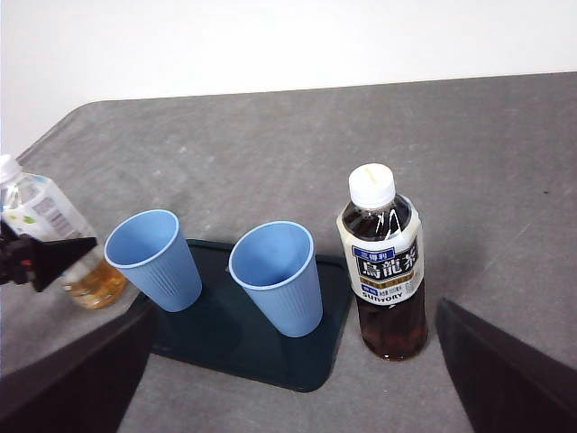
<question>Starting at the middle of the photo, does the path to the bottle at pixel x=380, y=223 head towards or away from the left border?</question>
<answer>Away from</answer>
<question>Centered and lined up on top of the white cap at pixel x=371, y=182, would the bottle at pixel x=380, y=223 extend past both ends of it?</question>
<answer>Yes</answer>
